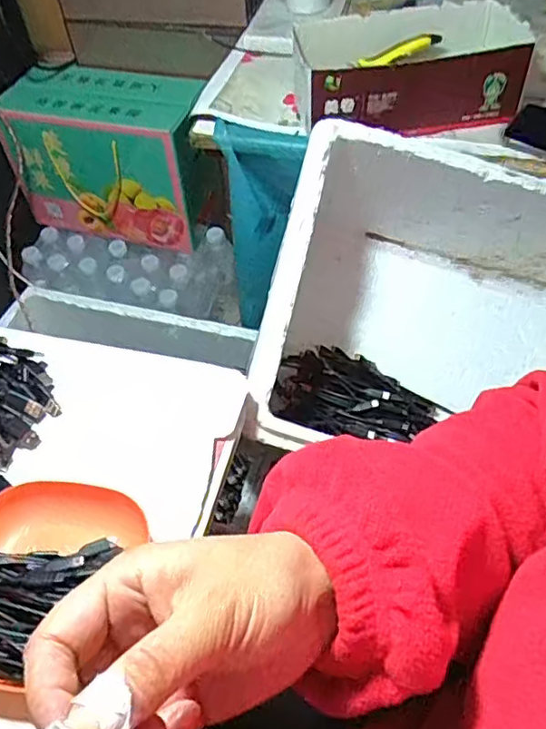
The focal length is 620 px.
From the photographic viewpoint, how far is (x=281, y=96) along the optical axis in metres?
0.805

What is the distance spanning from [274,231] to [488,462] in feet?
2.020

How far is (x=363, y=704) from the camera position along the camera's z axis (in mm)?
269

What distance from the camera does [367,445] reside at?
0.320 meters

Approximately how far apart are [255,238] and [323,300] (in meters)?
0.157

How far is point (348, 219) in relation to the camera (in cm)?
79.6

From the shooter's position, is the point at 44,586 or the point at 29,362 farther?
the point at 29,362

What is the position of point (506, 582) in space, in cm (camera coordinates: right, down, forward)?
(11.4, 10.6, 30.4)

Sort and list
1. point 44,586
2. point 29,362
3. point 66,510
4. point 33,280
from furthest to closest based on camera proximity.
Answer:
point 33,280 → point 29,362 → point 66,510 → point 44,586

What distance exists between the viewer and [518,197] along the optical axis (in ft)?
2.166

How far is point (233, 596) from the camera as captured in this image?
0.234 metres

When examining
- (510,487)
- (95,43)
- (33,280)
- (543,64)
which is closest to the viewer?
(510,487)

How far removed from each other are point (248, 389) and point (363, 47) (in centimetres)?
52.9

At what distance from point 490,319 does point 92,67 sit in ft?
2.483

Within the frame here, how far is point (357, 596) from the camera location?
0.259 metres

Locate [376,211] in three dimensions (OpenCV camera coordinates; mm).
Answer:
(123, -183, 730)

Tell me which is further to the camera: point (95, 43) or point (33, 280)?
point (33, 280)

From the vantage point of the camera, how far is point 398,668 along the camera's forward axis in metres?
0.255

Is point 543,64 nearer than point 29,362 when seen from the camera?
No

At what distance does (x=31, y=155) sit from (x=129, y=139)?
0.202m

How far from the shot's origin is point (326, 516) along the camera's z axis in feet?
0.903

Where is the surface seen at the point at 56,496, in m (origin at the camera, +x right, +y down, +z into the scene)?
(-0.164, 0.100, 0.467)

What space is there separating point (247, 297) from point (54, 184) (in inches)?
15.23
